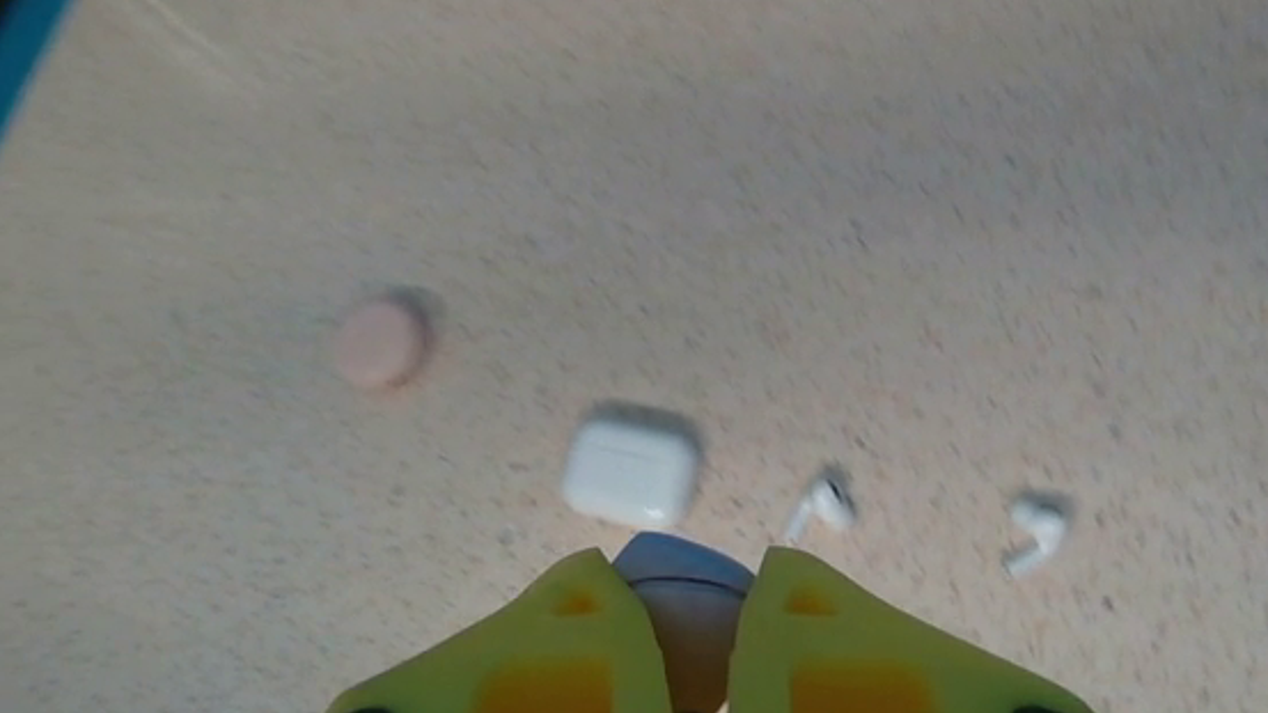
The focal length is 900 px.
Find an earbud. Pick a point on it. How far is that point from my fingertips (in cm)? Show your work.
Where the fingertips would meet: at (699, 610), depth ≈ 9.3 cm
Earbud: at (1042, 519), depth ≈ 35.6 cm
Ahead = object depth - fingertip depth = 35.6 - 9.3 = 26.3 cm
Right of the fingertips ≈ 14.0 cm
Down from the fingertips ≈ 6.2 cm
Straight-line distance = √(ahead² + right² + down²) = √(26.3² + 14.0² + 6.2²) = 30.4 cm
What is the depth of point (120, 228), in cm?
56.0
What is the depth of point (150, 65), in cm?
61.8
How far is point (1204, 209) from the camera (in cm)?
39.1
